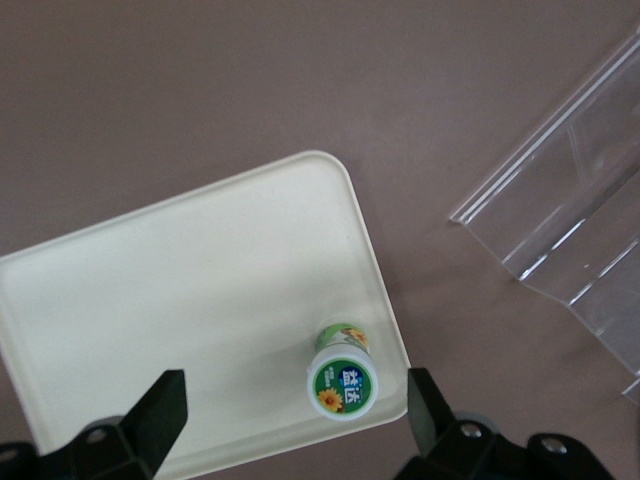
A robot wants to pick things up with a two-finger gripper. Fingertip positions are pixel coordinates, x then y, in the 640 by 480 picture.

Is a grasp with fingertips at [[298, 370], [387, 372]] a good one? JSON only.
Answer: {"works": true}

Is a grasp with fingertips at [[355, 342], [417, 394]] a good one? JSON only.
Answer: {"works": false, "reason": "finger_hits_object"}

